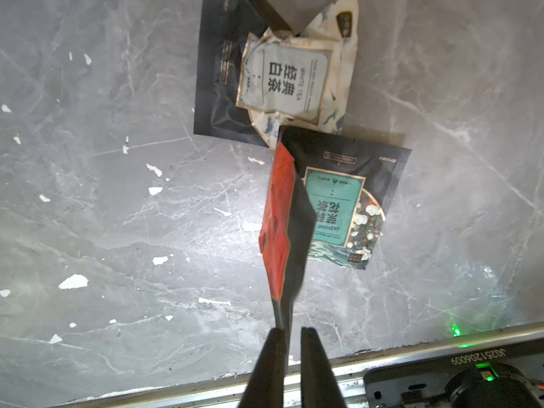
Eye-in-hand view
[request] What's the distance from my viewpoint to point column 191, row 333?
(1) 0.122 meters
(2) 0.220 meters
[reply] 2
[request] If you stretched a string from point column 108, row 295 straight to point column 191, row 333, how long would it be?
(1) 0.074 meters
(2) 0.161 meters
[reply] 1
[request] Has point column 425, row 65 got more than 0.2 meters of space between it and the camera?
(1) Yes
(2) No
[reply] 2
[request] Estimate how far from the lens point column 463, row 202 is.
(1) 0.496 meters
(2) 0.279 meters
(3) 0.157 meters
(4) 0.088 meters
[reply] 3
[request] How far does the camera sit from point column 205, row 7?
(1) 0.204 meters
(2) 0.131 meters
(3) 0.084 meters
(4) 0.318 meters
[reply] 2
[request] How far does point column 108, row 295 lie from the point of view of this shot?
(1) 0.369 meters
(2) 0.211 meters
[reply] 2
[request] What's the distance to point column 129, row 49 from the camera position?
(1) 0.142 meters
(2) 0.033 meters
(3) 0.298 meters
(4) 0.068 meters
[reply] 1
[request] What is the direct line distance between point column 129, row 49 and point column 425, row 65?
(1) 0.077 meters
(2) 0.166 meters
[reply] 2
